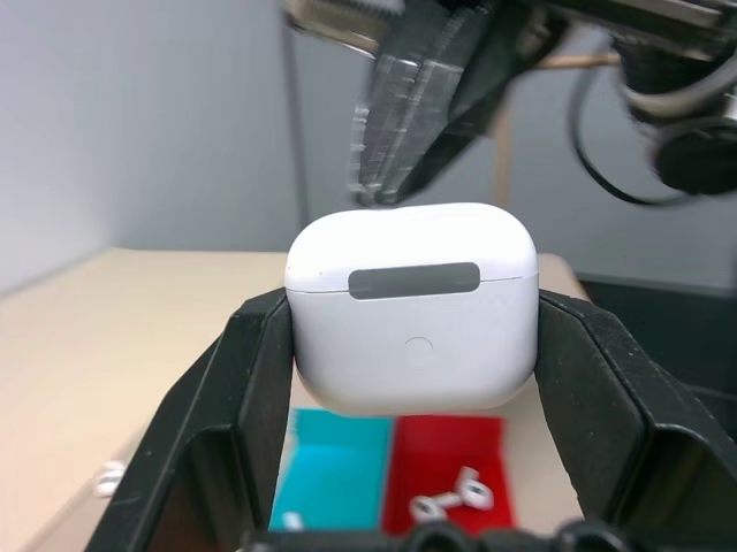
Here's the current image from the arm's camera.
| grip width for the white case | 1.9 inches. |
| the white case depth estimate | 3.5 inches. |
